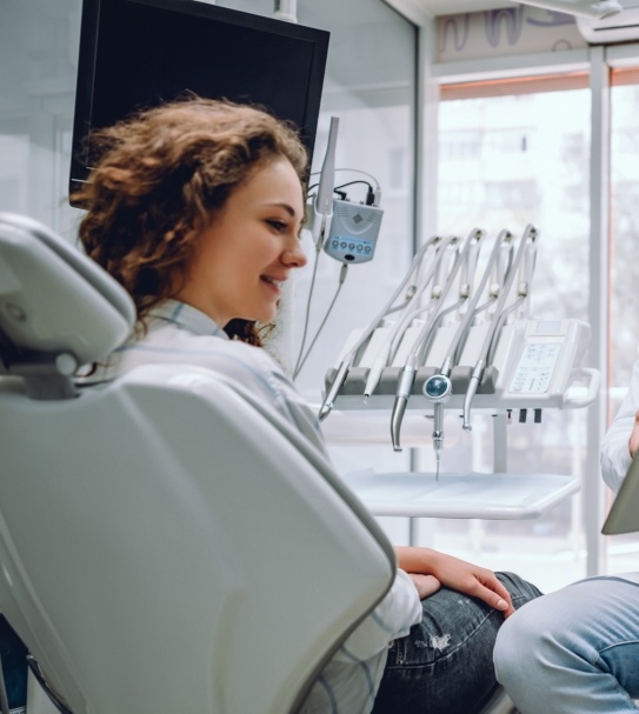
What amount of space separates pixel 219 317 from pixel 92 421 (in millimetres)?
309

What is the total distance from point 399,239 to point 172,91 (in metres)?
2.01

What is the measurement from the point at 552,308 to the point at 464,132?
0.84m

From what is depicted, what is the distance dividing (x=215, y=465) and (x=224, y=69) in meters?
1.58

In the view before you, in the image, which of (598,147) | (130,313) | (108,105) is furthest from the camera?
(598,147)

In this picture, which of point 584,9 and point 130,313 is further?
point 584,9

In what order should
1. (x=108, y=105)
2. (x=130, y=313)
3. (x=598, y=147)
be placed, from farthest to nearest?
(x=598, y=147) > (x=108, y=105) > (x=130, y=313)

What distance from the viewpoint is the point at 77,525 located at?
93 centimetres

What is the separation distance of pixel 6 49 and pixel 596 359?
2551 millimetres

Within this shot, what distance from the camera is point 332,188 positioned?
256 cm

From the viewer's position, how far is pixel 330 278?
362cm

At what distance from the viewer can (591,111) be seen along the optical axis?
3980mm

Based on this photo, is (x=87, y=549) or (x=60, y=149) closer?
(x=87, y=549)

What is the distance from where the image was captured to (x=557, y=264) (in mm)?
4160

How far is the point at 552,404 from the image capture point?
2.09 metres

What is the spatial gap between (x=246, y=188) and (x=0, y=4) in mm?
1363

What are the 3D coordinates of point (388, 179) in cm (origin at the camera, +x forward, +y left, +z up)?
(405, -27, 70)

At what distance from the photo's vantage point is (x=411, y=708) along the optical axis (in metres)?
1.17

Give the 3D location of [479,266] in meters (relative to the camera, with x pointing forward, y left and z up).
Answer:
(4.58, -0.71, 0.40)

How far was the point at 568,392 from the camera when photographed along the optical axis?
2.22m

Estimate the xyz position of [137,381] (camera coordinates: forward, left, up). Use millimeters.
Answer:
(880, 156, -21)

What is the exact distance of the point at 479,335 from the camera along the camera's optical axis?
2.28 metres

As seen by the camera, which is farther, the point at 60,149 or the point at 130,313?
the point at 60,149
